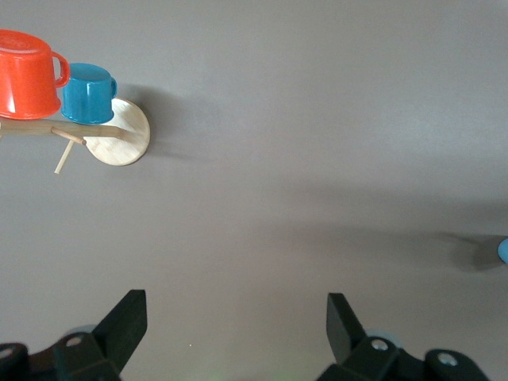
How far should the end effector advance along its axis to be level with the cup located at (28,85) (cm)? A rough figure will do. 18
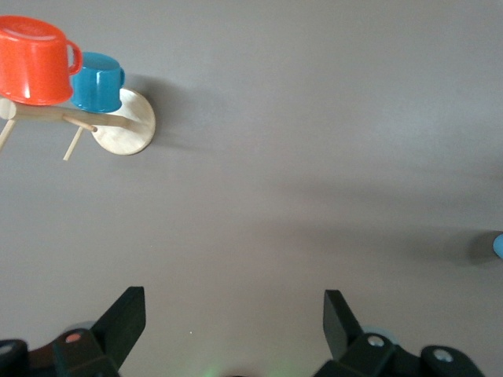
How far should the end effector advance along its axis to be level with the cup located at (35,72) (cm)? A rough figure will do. 18
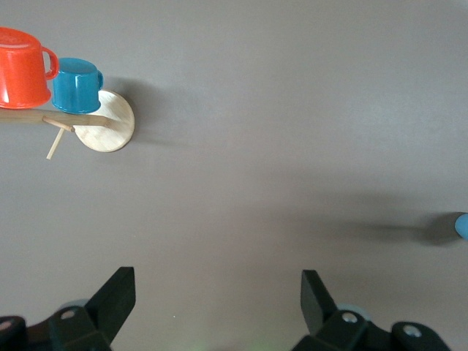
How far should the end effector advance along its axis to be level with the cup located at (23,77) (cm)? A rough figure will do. 18
